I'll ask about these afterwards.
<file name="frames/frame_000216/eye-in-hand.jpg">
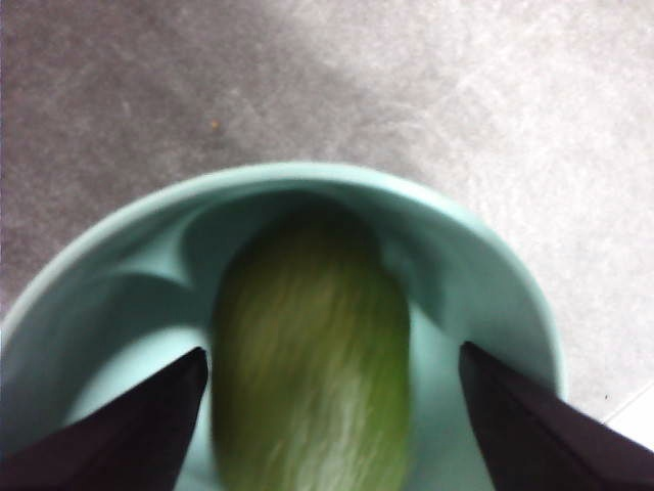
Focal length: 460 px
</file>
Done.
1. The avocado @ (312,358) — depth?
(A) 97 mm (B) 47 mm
(A)
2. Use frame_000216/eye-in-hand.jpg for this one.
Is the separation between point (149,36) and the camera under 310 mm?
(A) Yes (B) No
(A)
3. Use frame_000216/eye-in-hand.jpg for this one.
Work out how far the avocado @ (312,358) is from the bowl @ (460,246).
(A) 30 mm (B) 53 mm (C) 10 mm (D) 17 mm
(B)
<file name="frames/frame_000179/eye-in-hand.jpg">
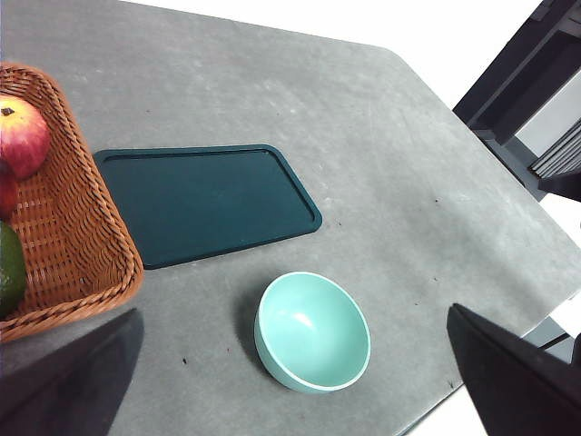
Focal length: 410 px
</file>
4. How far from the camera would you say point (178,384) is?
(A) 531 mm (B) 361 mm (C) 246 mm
(B)
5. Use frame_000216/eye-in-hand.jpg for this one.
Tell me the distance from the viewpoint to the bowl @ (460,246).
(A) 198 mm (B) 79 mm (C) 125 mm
(C)
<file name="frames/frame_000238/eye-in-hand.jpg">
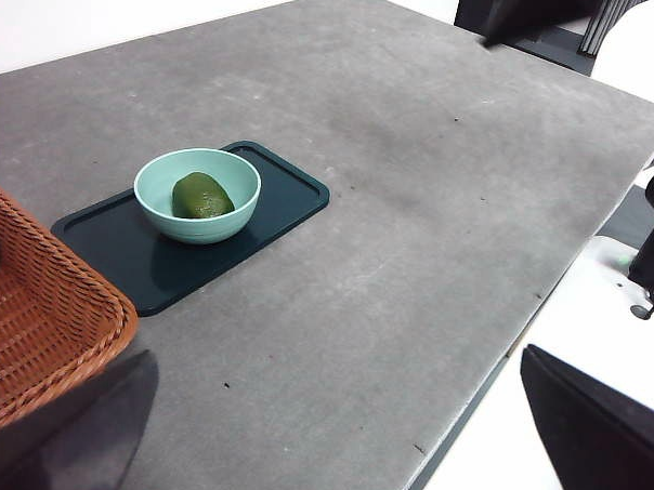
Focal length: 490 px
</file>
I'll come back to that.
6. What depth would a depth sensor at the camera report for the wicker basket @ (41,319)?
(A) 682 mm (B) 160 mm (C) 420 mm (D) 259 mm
(C)
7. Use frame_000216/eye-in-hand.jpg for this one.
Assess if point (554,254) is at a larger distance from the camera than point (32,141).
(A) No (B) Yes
(B)
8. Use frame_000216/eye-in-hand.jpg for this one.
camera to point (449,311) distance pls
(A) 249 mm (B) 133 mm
(B)
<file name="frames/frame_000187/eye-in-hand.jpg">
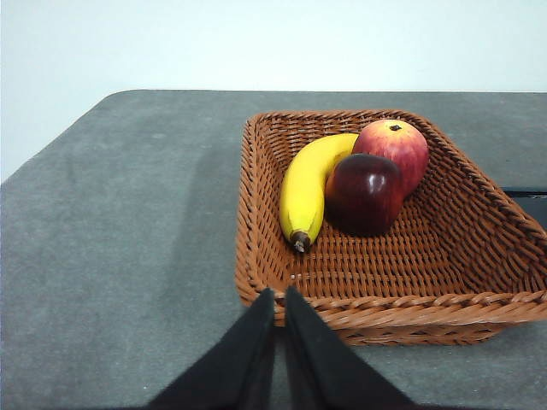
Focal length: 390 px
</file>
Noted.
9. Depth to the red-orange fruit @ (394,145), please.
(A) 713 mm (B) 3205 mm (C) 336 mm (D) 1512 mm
(C)
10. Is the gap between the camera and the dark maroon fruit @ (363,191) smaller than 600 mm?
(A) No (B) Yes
(B)
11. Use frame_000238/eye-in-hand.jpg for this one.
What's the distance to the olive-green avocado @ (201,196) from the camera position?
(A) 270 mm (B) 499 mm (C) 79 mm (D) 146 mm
(B)
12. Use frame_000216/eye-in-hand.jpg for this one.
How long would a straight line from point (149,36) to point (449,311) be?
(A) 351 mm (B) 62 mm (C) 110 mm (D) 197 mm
(C)
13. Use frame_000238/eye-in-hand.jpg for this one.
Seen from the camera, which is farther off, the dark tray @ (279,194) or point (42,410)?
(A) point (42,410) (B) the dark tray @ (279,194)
(B)
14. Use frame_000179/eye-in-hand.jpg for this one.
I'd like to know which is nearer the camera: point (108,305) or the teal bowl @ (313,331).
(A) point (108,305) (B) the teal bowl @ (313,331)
(A)
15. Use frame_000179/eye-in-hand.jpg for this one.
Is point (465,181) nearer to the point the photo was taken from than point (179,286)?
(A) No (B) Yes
(A)
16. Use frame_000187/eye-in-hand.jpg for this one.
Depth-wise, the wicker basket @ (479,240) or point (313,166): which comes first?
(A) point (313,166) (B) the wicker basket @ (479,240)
(B)
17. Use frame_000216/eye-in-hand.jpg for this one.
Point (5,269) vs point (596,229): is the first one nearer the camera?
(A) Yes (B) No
(A)
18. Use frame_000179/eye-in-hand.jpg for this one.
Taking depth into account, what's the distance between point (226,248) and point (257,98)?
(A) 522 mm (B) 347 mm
(B)
